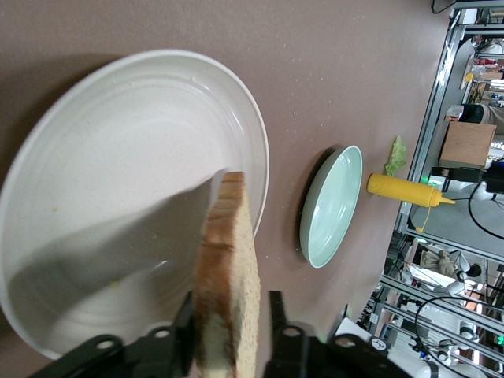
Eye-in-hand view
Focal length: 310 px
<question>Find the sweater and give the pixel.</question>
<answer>no sweater in this image</answer>
<question>Is the slice near <228, 268> less than 0.8in away from the gripper tips or not?</question>
<answer>no</answer>
<question>Does this frame include the plate?</question>
<answer>yes</answer>
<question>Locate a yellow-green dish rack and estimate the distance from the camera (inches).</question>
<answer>yellow-green dish rack not found</answer>
